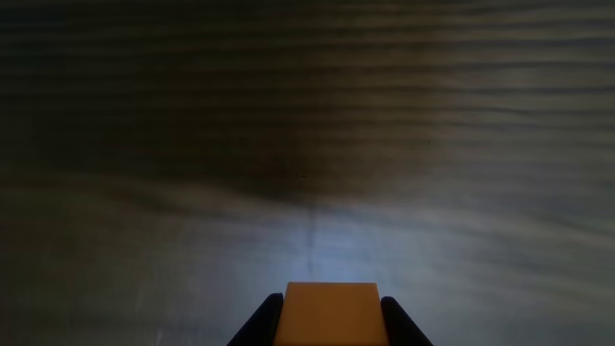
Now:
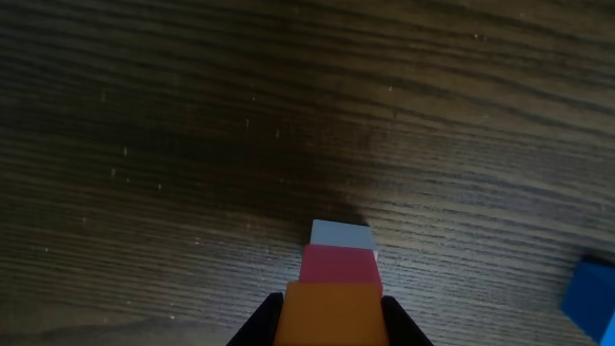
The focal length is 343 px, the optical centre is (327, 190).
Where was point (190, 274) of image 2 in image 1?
out of view
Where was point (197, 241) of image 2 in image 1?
out of view
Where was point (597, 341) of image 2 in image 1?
out of view
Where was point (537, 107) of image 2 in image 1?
[502, 293]
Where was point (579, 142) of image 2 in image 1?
[541, 318]
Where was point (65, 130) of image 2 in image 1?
[100, 330]
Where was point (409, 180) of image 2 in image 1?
out of view
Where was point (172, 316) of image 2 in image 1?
out of view
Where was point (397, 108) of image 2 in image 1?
hidden
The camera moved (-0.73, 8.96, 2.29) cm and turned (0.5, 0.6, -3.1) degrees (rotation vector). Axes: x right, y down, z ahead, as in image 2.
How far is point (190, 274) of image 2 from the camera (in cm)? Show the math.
Match in image 1: out of view, so can't triangulate
Estimated depth ≈ 15.9 cm
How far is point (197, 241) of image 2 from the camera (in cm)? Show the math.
Match in image 1: out of view, so can't triangulate
Estimated depth ≈ 15.4 cm
